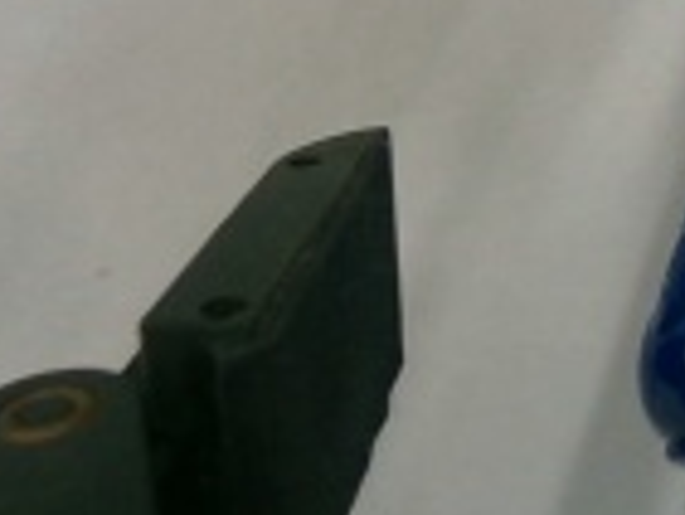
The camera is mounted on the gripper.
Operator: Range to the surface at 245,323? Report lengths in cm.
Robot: 7 centimetres.
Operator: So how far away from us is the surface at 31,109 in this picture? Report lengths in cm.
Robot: 16 centimetres.
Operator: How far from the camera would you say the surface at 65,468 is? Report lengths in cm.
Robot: 7 centimetres.
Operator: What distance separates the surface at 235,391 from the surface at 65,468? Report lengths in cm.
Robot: 1 centimetre.
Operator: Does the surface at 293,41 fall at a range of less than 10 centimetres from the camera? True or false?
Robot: False.
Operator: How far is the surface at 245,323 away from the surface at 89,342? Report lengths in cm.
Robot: 9 centimetres.
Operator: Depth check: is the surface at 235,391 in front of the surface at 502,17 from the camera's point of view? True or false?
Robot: True.
